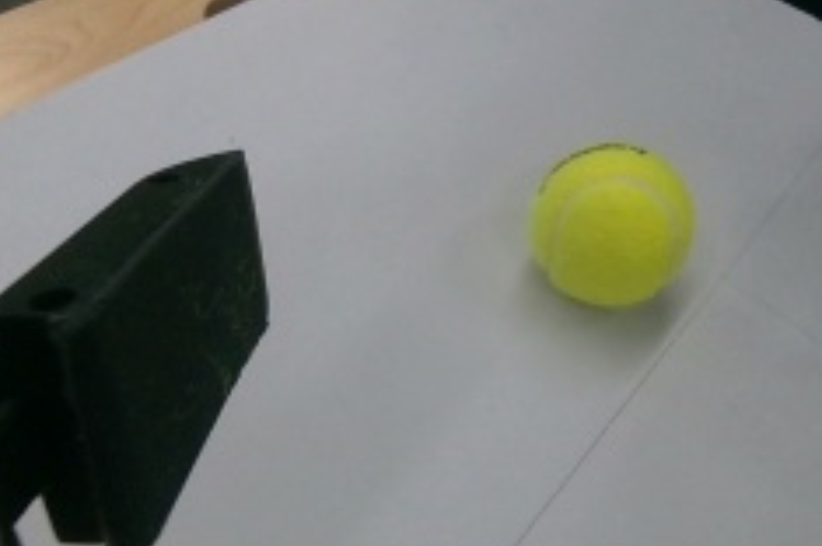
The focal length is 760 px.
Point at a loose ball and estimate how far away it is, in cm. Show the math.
Pixel: (613, 225)
Endpoints: (529, 227), (694, 227)
Size in the image = 694 - 529 = 165 px
Physical size: about 6.5 cm
Distance from the camera = focal length * physical size / size in the image = 760 * 6.5 / 165 = 29.9 cm
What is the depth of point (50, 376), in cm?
6.5
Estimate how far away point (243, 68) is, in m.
0.39
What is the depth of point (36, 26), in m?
0.42
